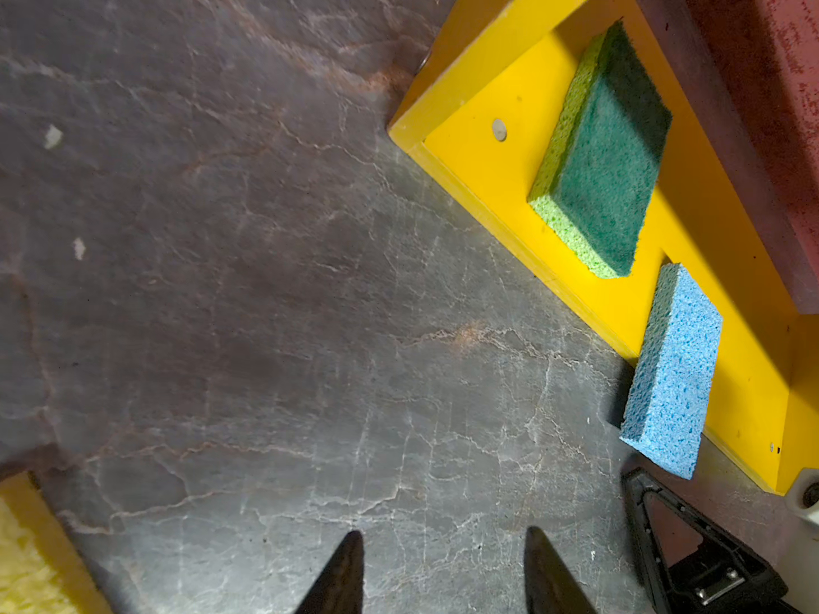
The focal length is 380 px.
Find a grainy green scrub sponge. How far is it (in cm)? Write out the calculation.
Position in the image: (591, 190)
Edges: (574, 252), (633, 49)
Apparent size = √((633 − 574)² + (252 − 49)²) = 211 px
Actual size ≈ 11.7 cm
Depth = focal length × actual size / apparent size = 380 × 11.7 / 211 = 21.1 cm
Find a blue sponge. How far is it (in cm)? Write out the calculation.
Position in the image: (677, 360)
Edges: (655, 463), (694, 280)
Apparent size = √((694 − 655)² + (463 − 280)²) = 187 px
Actual size ≈ 12.2 cm
Depth = focal length × actual size / apparent size = 380 × 12.2 / 187 = 24.8 cm
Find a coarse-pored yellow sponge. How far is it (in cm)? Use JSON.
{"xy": [8, 606], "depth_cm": 9.0}
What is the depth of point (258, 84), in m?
0.136
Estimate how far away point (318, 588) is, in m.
0.075
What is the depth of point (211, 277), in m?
0.127
